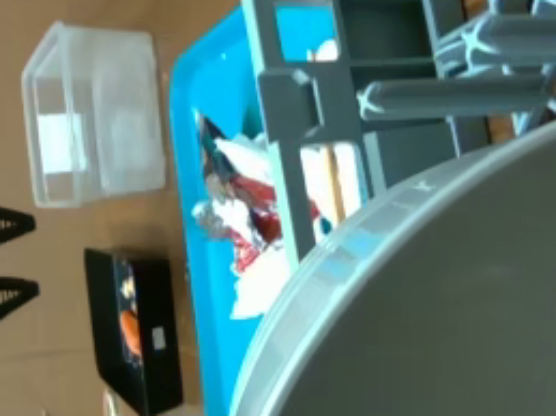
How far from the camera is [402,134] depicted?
0.30 m

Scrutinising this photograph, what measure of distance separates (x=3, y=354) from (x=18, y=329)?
0.04 metres

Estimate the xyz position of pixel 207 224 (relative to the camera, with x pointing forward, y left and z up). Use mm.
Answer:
(509, 53, -12)

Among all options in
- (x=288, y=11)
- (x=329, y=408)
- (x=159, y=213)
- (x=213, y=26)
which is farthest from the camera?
(x=159, y=213)

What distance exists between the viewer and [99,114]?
2.217 ft

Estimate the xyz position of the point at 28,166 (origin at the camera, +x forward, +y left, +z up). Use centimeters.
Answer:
(104.8, 38.3, 6.4)

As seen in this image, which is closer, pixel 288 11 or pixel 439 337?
pixel 439 337

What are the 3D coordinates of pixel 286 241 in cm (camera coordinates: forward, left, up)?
(27.8, -0.3, -1.4)

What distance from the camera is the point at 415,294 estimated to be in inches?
4.98

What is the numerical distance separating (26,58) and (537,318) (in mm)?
1039

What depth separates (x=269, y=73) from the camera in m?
0.29

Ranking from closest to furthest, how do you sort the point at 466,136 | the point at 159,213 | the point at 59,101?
the point at 466,136
the point at 159,213
the point at 59,101

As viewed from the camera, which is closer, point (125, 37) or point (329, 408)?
point (329, 408)

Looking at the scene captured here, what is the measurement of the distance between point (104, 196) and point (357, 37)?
1.485 ft

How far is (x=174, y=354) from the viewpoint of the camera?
0.76 meters

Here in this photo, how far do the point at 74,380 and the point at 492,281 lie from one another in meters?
1.04

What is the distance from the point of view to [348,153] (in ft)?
1.32

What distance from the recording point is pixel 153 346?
2.456ft

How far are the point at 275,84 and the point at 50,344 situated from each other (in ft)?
2.90

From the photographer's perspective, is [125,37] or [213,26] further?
[125,37]

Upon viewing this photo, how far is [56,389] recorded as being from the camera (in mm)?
1057

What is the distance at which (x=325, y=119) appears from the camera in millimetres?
289

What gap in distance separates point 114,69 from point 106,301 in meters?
0.36
